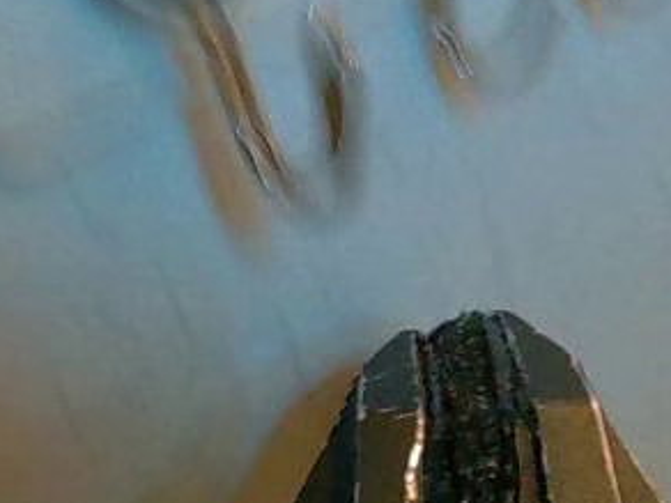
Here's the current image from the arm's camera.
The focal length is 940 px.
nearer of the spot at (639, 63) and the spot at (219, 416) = spot at (219, 416)
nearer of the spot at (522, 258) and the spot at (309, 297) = spot at (309, 297)
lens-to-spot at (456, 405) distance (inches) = 3
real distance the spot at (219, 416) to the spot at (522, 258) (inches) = 2
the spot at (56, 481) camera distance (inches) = 4
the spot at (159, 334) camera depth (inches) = 4
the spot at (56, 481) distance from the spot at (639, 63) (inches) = 4
